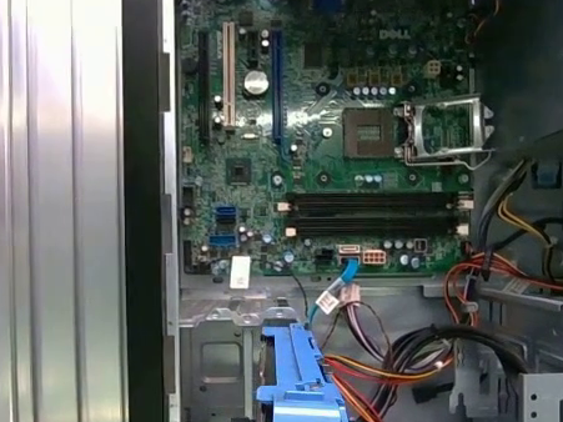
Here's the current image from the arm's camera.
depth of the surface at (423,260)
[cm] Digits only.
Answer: 41.6
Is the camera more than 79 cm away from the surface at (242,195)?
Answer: no
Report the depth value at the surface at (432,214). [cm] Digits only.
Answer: 41.7
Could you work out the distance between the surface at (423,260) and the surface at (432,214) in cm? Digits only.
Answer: 3.9
